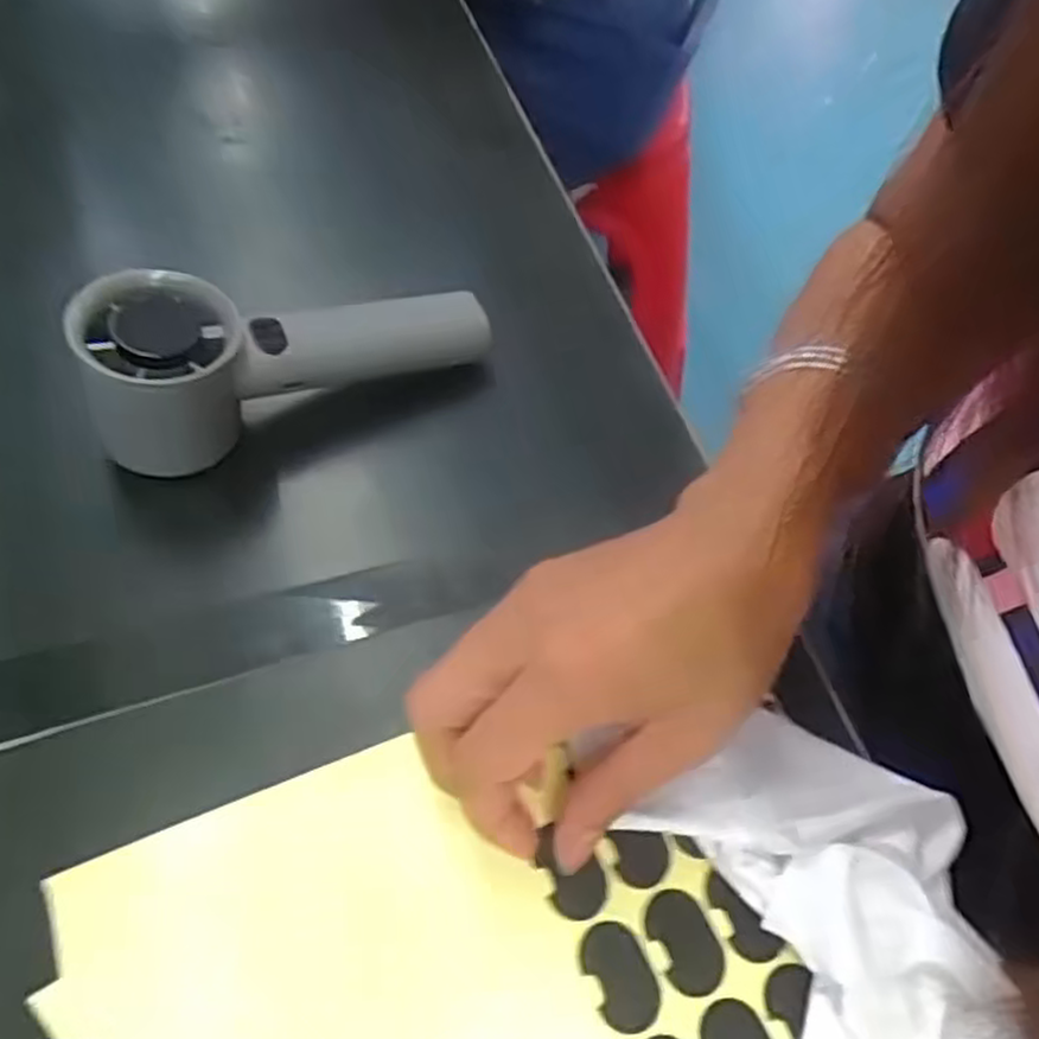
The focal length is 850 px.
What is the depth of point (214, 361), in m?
0.307
